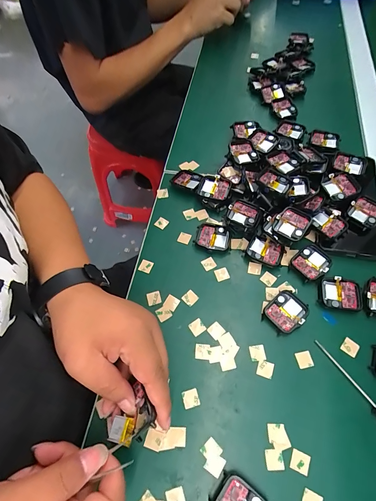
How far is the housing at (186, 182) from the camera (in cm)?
40.1
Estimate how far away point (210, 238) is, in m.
0.351
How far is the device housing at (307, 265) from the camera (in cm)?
33.3
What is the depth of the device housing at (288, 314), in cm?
30.7
